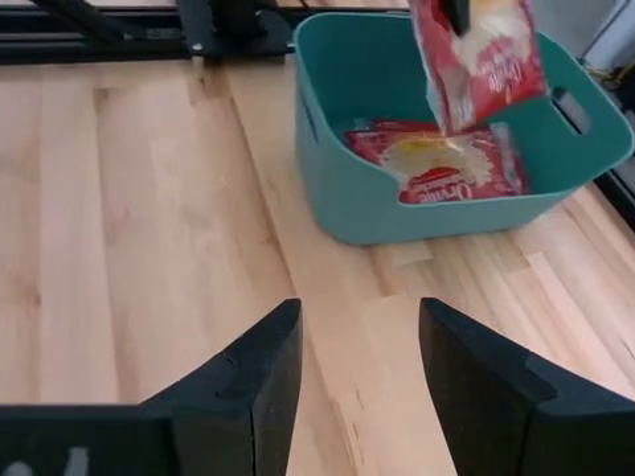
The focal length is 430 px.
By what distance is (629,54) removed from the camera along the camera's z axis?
83.39 inches

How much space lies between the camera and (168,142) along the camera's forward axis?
41.4cm

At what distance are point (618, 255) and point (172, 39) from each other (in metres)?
0.529

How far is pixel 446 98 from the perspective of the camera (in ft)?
0.961

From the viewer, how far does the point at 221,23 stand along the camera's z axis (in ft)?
1.591

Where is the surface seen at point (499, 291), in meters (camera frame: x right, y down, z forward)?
(0.166, 0.049, 0.386)

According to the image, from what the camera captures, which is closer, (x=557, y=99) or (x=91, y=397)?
(x=91, y=397)

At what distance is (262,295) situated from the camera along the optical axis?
1.126 ft

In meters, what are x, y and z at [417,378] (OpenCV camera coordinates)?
(0.077, 0.108, 0.327)

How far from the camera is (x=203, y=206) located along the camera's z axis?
0.380 metres

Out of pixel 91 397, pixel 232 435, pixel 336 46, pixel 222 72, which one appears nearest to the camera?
pixel 232 435

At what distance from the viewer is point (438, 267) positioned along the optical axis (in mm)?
389

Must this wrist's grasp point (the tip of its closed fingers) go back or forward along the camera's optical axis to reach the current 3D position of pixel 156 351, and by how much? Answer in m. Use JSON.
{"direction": "forward", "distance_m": 0.195}

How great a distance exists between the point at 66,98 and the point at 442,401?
463mm

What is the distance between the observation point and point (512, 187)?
16.27 inches

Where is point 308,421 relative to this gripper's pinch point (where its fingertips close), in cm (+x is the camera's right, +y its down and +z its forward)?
(-1.8, 10.8, 18.7)

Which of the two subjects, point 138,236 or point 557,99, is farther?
point 557,99

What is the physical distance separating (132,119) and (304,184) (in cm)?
18.1

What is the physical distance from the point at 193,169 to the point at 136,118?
0.086 metres

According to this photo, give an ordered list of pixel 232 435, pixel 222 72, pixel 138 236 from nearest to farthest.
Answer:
pixel 232 435 → pixel 138 236 → pixel 222 72

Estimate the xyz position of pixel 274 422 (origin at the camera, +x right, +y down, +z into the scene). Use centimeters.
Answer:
(-0.7, 3.0, 7.0)

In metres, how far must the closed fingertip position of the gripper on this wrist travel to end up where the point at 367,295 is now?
0.255

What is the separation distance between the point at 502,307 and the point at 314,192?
19.6cm

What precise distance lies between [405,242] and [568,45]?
2.656 meters

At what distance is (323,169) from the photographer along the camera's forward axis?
0.325 meters

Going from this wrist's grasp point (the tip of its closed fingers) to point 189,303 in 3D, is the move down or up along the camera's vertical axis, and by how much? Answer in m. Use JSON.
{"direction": "down", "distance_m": 0.031}
